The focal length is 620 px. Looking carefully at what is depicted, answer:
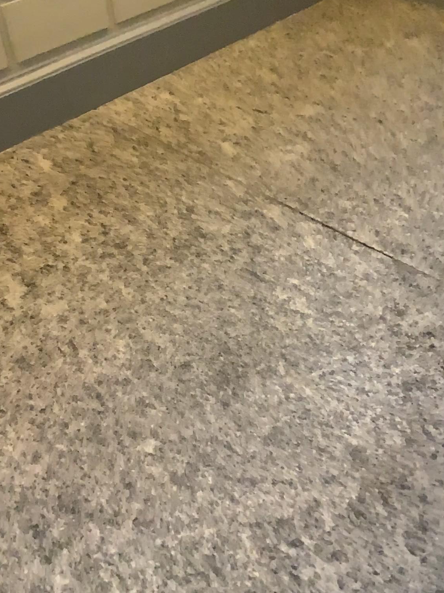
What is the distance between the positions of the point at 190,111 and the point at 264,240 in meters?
1.14

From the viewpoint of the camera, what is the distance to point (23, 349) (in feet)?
7.04

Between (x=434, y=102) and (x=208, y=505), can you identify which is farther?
(x=434, y=102)

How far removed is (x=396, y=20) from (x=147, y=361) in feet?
10.3

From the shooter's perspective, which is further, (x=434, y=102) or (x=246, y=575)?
(x=434, y=102)

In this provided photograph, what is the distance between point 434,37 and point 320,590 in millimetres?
3472

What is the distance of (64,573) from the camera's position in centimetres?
159

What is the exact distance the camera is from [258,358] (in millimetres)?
2069

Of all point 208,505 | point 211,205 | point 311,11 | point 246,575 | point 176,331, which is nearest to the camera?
point 246,575

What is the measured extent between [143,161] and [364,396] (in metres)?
1.62

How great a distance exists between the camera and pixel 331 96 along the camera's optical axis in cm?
337

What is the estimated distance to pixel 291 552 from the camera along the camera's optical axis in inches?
62.8

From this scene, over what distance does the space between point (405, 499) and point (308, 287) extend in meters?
0.87

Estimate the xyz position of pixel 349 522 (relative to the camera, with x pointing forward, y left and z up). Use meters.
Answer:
(1.65, -0.34, -0.60)

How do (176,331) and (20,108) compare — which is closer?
(176,331)

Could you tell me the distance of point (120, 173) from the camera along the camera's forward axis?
2906 mm

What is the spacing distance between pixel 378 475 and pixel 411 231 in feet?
3.73

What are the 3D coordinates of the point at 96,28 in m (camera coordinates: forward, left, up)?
(3.19, 0.63, 1.36)

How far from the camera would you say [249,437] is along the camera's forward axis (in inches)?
72.8

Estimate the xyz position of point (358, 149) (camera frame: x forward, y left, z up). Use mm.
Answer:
(2975, -650, 699)

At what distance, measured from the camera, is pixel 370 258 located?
2414mm

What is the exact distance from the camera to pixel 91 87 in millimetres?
3277

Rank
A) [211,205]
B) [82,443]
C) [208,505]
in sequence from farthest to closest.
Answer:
[211,205], [82,443], [208,505]
